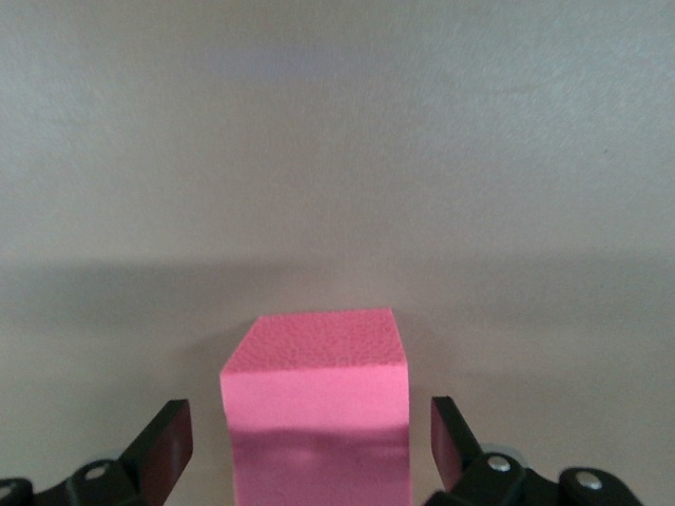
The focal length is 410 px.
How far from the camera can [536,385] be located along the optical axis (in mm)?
185

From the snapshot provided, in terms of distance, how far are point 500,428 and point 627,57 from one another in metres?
0.17

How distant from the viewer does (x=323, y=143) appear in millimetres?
171

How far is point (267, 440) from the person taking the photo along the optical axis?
134mm

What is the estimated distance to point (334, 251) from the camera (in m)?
0.18

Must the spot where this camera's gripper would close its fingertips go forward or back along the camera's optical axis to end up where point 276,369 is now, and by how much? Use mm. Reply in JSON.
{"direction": "back", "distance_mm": 32}

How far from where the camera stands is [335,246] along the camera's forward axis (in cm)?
17.8

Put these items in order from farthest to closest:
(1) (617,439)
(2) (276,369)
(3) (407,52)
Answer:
(1) (617,439)
(3) (407,52)
(2) (276,369)

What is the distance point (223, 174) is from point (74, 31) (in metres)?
0.08

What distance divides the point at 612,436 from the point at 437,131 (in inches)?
6.36

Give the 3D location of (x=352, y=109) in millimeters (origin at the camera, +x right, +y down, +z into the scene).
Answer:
(5, -60, 169)

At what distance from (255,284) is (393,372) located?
3.15 inches

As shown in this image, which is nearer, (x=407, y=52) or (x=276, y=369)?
(x=276, y=369)

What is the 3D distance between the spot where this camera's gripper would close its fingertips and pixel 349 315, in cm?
3.9

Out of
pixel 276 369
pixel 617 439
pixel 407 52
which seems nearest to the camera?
pixel 276 369

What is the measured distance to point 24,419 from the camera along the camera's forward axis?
0.649 ft

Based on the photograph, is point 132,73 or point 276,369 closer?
point 276,369

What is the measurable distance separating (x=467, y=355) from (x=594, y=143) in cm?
10.5

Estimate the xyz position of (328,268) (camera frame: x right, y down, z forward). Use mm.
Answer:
(-5, 6, 179)

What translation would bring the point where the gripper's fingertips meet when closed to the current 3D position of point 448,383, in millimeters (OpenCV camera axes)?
(61, -1, 23)

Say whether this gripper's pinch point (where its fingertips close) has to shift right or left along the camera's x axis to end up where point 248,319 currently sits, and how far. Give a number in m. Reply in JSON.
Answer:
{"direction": "left", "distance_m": 0.031}

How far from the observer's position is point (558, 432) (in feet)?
0.62

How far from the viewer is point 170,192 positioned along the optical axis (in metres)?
0.18

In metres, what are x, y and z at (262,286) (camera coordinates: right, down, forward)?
(-0.035, 0.014, 0.182)

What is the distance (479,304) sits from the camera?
0.18m

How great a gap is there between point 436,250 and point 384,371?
2.66 inches

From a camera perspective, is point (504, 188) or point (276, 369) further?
point (504, 188)
